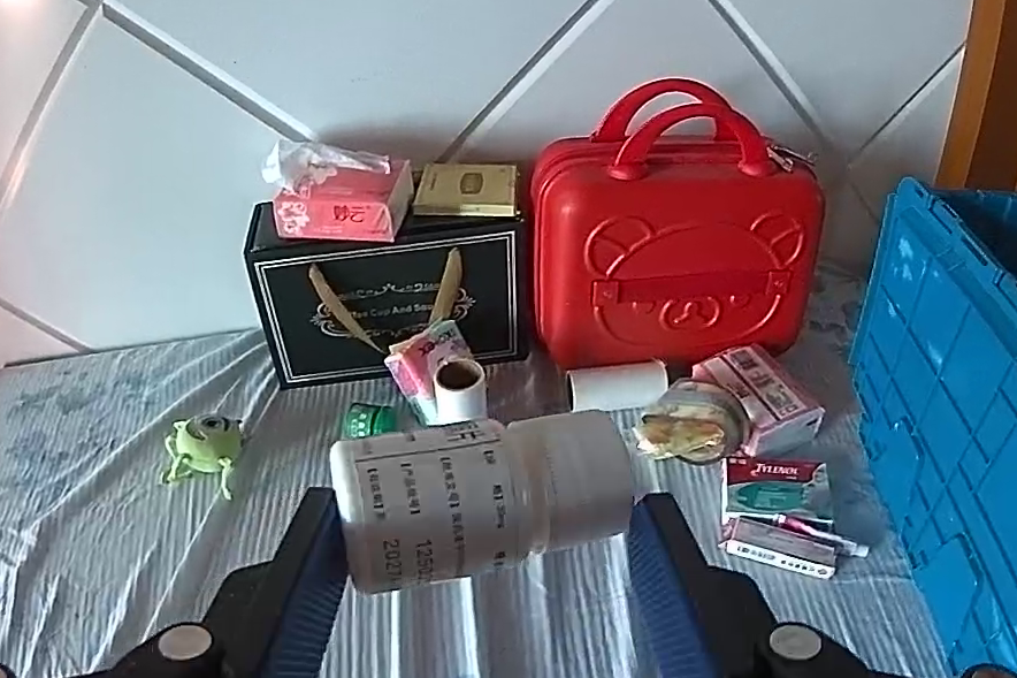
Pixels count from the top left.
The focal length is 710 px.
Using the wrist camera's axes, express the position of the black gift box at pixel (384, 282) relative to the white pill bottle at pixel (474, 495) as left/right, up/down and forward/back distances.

left: 0.098 m / up: 0.071 m / forward: 0.596 m

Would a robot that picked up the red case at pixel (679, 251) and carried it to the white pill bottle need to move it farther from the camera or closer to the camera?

closer

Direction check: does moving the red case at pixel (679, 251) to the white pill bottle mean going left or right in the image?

left

